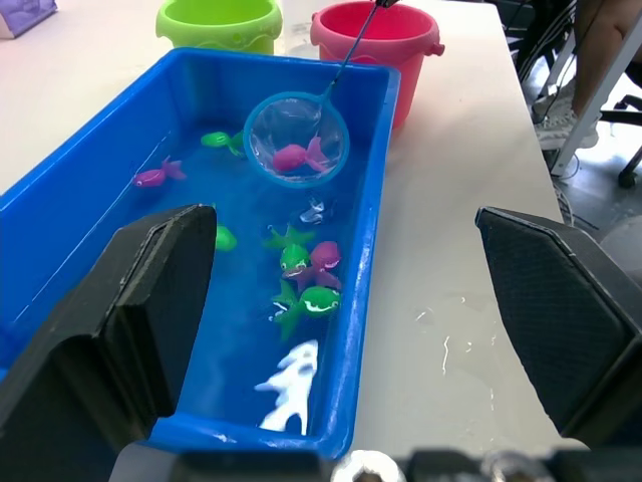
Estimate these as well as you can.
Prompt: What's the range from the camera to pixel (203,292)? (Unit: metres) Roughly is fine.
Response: It's about 0.09 m away.

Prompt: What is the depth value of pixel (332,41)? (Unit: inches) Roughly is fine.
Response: 12 in, roughly.

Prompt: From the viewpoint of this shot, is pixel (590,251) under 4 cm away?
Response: Nope.

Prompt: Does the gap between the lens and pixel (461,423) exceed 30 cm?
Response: Nope.

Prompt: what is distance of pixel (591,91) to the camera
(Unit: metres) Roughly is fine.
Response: Estimated at 1.18 m.

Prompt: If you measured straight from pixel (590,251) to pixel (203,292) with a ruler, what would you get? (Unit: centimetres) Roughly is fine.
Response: approx 8 cm

